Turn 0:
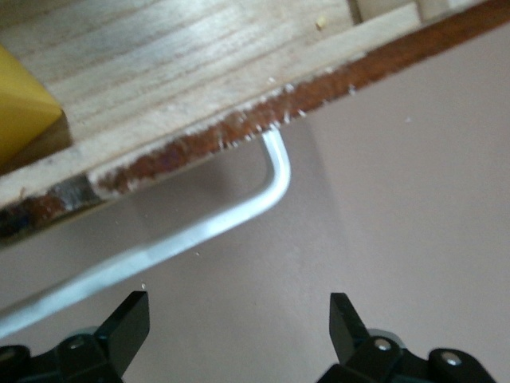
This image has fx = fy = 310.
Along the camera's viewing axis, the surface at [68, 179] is 88 mm out.
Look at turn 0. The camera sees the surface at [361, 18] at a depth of 157 mm.
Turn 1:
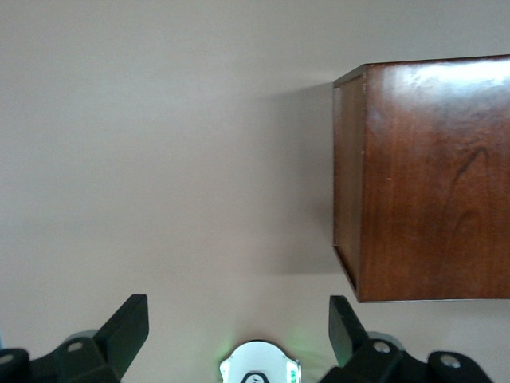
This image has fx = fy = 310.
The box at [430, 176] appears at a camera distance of 421 mm.
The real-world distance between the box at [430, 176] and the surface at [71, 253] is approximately 744 mm.
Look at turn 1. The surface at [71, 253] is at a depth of 709 mm.
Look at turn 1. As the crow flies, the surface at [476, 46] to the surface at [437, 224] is 377 mm.
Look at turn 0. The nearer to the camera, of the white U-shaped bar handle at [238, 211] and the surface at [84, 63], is the white U-shaped bar handle at [238, 211].
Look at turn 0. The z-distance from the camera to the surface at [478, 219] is 332 mm.
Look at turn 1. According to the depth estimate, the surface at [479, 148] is 409 mm from the camera.
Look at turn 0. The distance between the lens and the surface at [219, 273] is 284 mm.
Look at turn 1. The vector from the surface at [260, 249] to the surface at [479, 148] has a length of 441 mm.
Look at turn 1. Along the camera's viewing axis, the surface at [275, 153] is 633 mm out.
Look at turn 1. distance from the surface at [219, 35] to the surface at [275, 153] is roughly 249 mm
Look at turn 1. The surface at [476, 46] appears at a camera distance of 571 mm.
